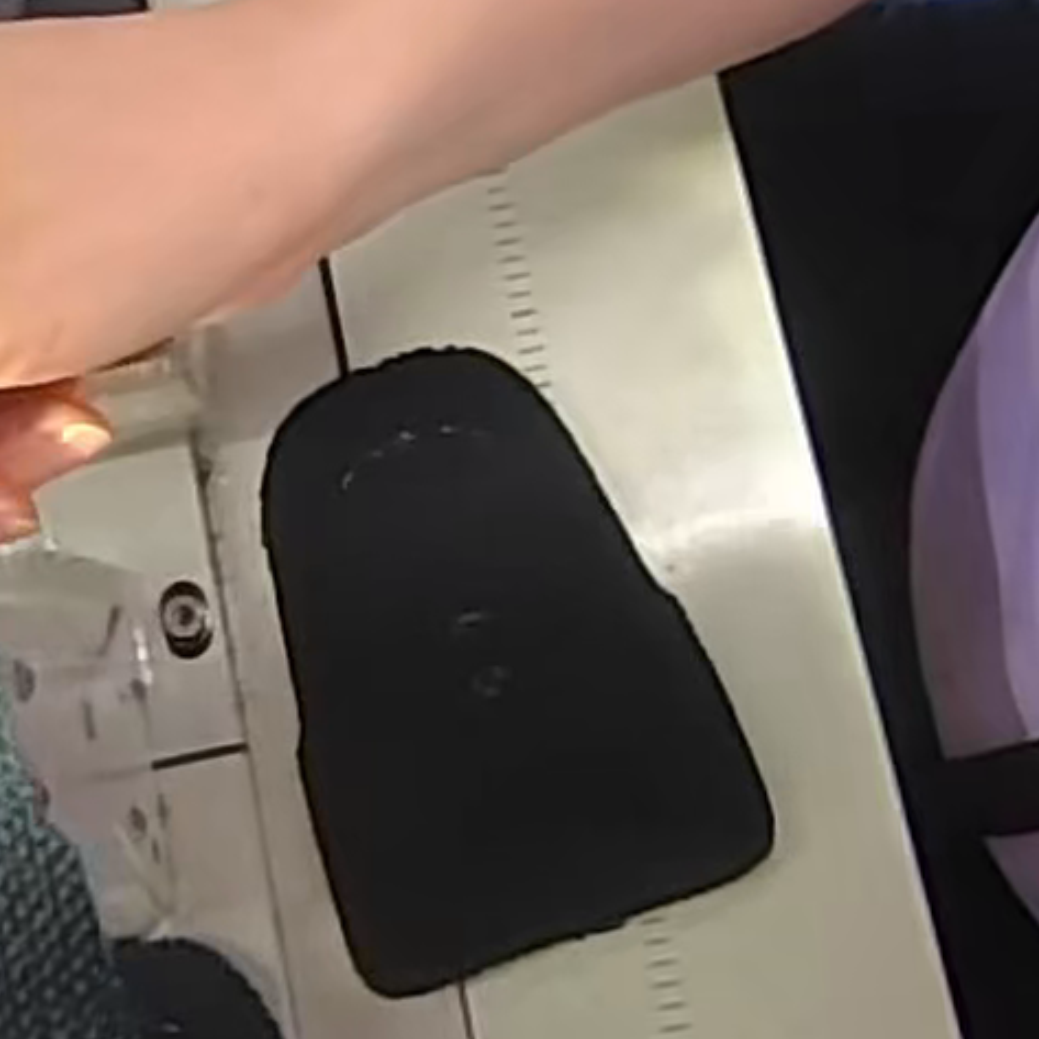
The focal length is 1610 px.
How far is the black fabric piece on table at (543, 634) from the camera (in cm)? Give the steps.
Opposite edges: (383, 359), (584, 937)
Actual size ≈ 15.2 cm
Apparent size = √((584 − 383)² + (937 − 359)²) = 612 px
Depth = focal length × actual size ÷ apparent size = 1610 × 15.2 ÷ 612 = 40.0 cm
